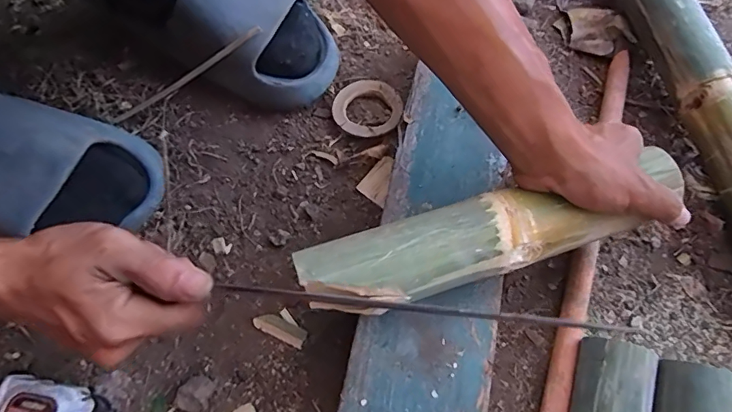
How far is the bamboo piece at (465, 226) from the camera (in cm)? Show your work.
Opposite edges: (309, 291), (682, 175)
Real size ≈ 29.9 cm
Size in pixels = √((682 − 309)² + (291 − 175)²) = 391 px
Focal length ≈ 470 px
Depth = focal length × real size ÷ size in pixels = 470 × 29.9 ÷ 391 = 35.9 cm
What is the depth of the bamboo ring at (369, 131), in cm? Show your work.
Opposite edges: (331, 107), (403, 107)
Real size ≈ 7.4 cm
Size in pixels = 403 − 331 = 72 px
Depth = focal length × real size ÷ size in pixels = 470 × 7.4 ÷ 72 = 48.3 cm
